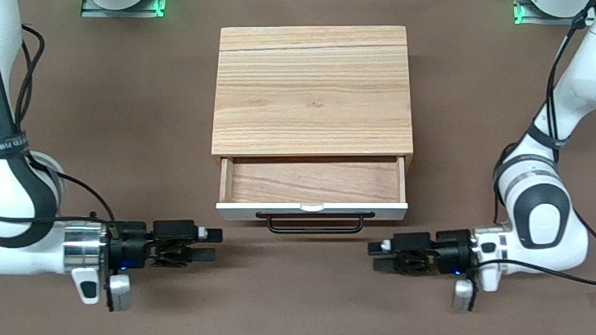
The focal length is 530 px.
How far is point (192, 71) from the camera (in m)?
1.22
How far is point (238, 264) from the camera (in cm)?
107.7
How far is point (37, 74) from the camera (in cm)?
122.0
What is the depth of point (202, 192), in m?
1.13
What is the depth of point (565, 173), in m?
1.13
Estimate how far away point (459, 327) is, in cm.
103.1
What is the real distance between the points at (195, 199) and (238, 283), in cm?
20.4
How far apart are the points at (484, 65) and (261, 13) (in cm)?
53.5
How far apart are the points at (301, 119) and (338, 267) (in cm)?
31.4
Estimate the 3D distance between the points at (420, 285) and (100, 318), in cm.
62.9
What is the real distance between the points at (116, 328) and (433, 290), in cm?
62.2
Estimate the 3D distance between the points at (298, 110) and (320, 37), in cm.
15.7
